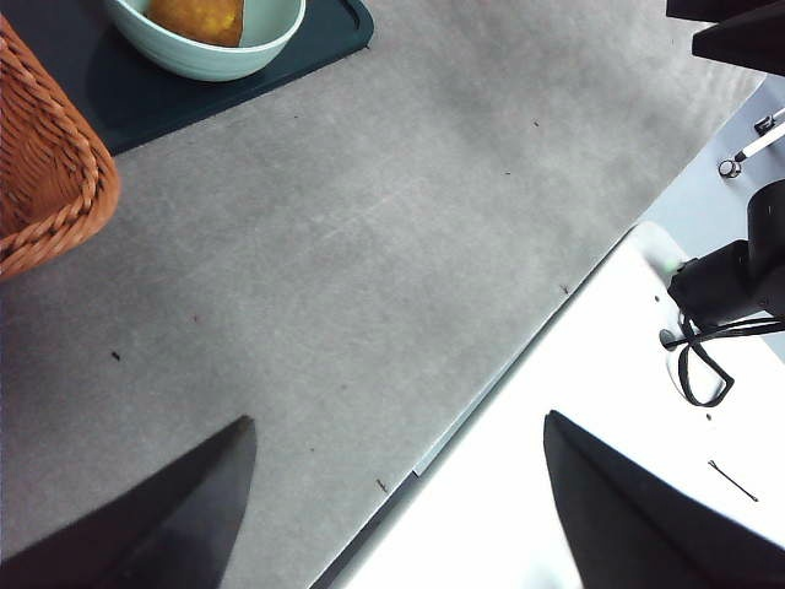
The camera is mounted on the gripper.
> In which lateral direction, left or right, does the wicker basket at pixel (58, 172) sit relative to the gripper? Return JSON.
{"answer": "left"}
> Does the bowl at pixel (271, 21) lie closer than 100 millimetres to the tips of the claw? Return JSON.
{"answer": false}
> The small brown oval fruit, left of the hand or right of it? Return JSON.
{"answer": "left"}
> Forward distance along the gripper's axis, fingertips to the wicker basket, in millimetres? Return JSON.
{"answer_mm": 155}
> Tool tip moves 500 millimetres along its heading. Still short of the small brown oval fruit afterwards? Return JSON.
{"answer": false}
